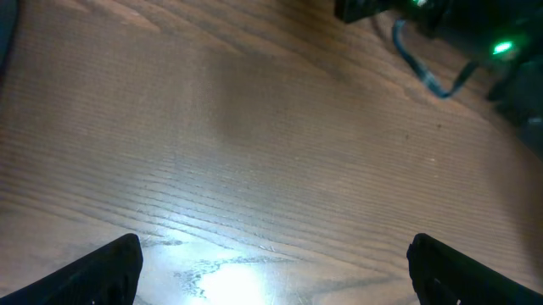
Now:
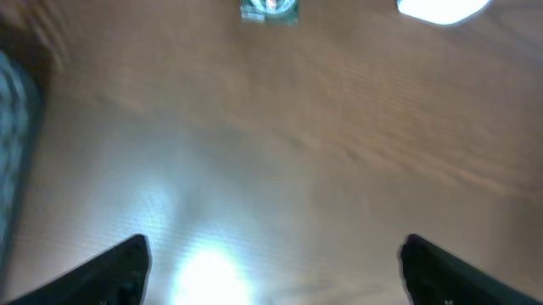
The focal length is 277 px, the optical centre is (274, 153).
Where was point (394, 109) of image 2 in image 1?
hidden
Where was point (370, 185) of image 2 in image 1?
[438, 135]
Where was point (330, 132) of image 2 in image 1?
[382, 62]
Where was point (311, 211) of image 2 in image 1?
[362, 168]
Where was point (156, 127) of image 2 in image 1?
[161, 47]
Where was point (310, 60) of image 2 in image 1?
out of view
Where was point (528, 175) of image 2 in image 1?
out of view
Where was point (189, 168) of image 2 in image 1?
[201, 102]
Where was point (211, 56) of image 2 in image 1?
out of view
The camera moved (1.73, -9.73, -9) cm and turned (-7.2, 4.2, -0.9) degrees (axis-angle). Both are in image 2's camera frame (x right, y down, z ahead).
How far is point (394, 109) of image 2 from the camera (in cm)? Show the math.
In image 1: hidden, so can't triangulate
Depth by eye ≈ 37.4 cm
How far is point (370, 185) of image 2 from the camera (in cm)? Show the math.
In image 1: (438, 135)
Lens distortion: small
Corrected for the turn = (438, 135) rotated by (7.2, -4.2, 0.9) degrees = (414, 103)
Shift in y = 103 − 185 = -82 px
Pixels from centre = 103 − 153 = -50 px
Depth = (focal length × move down − pixels from centre × move ahead) ÷ shift = (277 × (-9.73) − (-50) × (-9)) ÷ (-82) = (-2695.21 − 450) ÷ (-82) = -3145.21 ÷ (-82) = 38.4 cm
